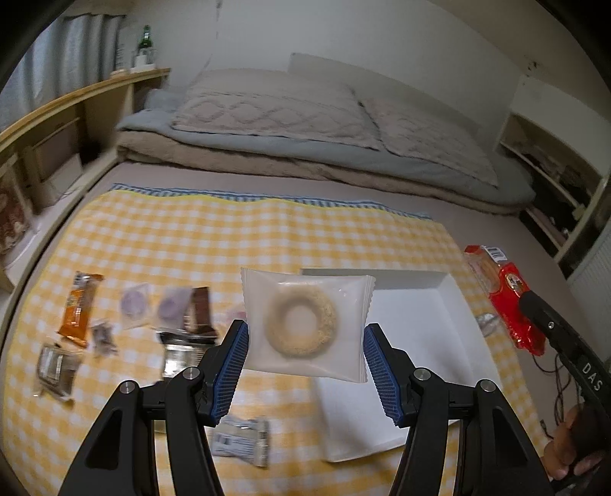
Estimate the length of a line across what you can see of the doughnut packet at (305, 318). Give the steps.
Actual size: about 5.1 cm
Edges: (303, 375), (308, 276)
Size in pixels = sqrt((308 - 303)^2 + (375 - 276)^2) = 99 px
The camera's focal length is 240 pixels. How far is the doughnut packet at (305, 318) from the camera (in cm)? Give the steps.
Depth = focal length * actual size / size in pixels = 240 * 5.1 / 99 = 12.4 cm
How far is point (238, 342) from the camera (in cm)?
9.9
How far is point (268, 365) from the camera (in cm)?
11.7
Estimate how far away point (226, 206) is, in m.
0.508
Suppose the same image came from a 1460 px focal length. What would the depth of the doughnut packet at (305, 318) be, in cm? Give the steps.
Depth = focal length * actual size / size in pixels = 1460 * 5.1 / 99 = 75.2 cm
